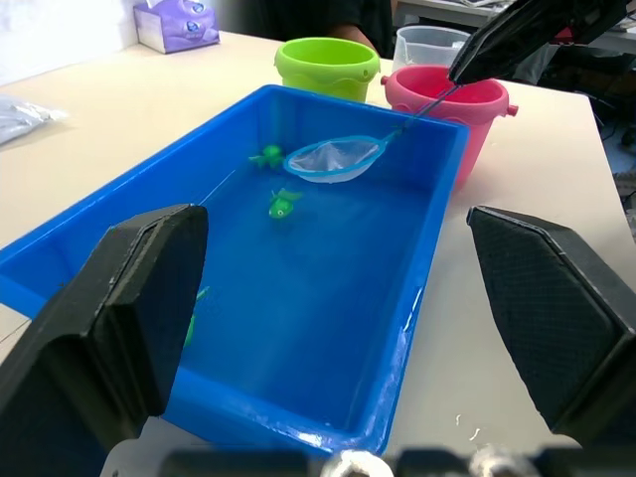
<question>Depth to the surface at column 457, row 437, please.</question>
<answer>Roughly 0.192 metres</answer>
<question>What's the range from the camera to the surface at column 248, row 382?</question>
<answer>Roughly 0.203 metres</answer>
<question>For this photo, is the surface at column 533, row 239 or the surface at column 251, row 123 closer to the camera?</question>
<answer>The surface at column 533, row 239</answer>
